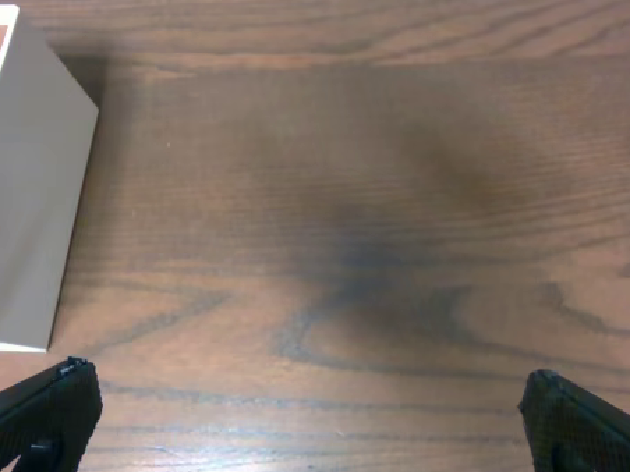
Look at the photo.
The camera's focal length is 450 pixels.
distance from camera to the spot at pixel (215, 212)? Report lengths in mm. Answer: 317
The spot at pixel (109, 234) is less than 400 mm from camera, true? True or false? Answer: true
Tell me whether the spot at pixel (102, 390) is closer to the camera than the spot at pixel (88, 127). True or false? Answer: true
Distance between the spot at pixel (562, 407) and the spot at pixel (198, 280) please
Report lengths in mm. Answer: 251
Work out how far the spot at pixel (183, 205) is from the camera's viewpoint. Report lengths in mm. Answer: 319
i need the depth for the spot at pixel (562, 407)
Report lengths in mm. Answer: 81
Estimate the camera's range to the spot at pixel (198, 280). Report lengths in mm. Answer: 300
